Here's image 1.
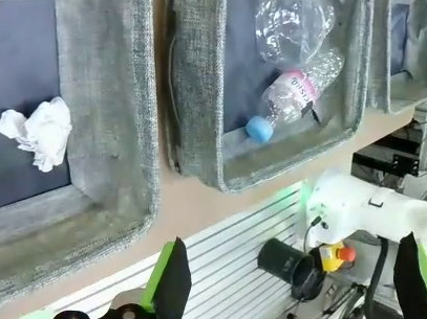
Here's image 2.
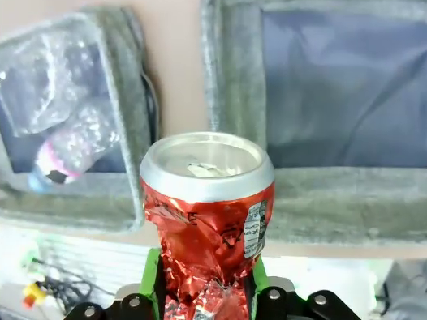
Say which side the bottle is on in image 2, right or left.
left
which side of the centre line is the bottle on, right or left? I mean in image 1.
right
